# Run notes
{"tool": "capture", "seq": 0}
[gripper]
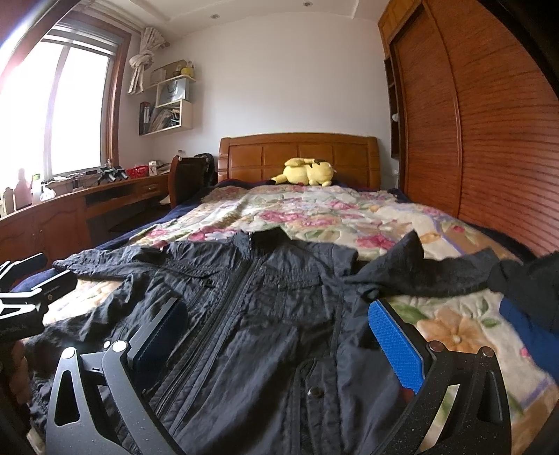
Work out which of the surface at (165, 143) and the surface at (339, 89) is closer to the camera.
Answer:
The surface at (339, 89), I think.
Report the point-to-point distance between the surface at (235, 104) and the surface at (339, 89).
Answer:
Estimated: 3 ft.
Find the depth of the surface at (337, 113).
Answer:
I'd estimate 6 ft.
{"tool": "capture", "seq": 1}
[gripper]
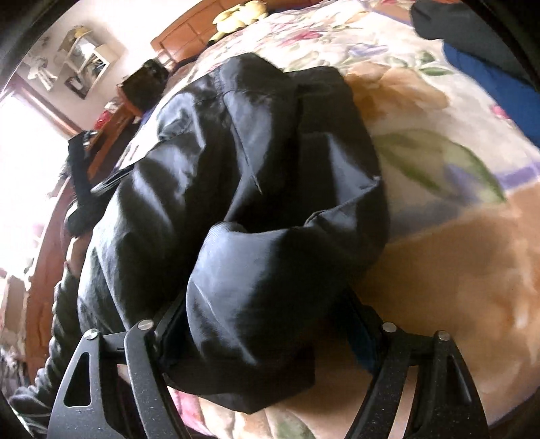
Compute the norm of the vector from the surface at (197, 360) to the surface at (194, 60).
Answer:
Approximately 6 ft.
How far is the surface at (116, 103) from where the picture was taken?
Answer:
It's about 5 ft away.
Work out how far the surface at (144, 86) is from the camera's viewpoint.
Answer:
I'd estimate 4 ft.
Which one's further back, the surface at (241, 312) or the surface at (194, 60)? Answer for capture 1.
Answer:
the surface at (194, 60)
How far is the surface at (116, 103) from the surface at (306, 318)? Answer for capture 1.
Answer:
Straight line: 8 ft.
